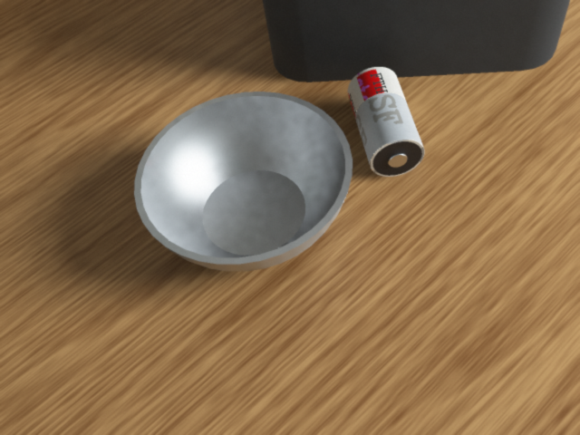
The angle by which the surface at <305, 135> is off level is 63 deg.
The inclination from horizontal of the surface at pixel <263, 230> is 0 deg.
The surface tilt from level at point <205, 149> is 57 deg.
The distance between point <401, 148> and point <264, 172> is 68 mm.
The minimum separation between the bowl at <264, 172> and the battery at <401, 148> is 16 mm.
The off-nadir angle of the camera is 36 deg.
